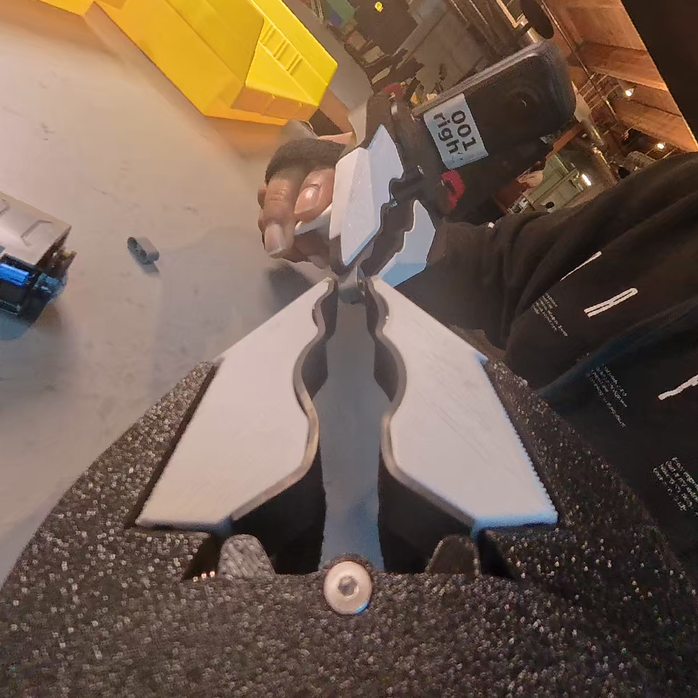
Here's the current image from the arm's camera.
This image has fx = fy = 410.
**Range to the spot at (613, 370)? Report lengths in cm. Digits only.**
27.1

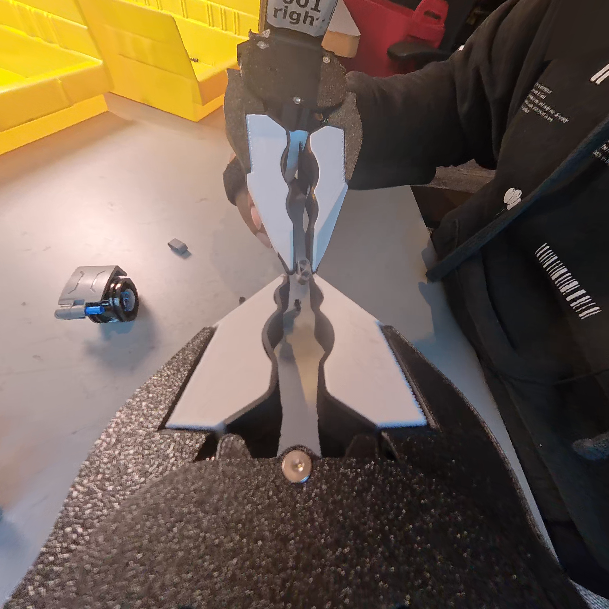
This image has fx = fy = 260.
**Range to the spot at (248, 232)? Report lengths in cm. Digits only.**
25.5

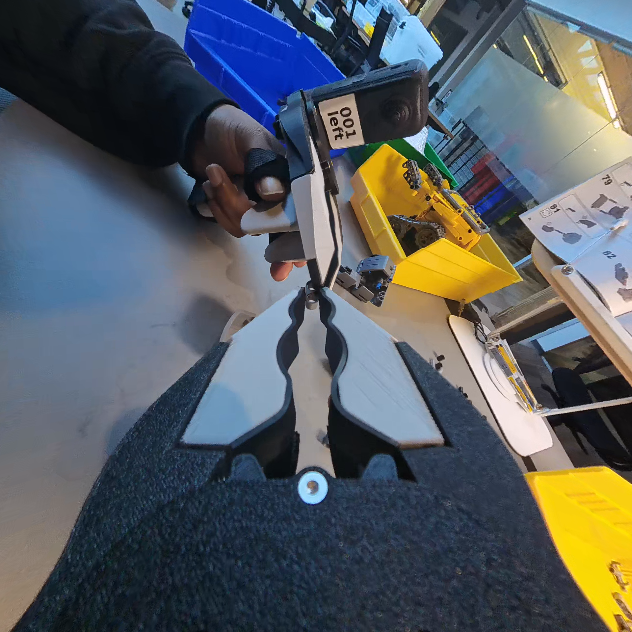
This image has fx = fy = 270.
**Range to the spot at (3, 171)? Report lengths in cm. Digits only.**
17.7

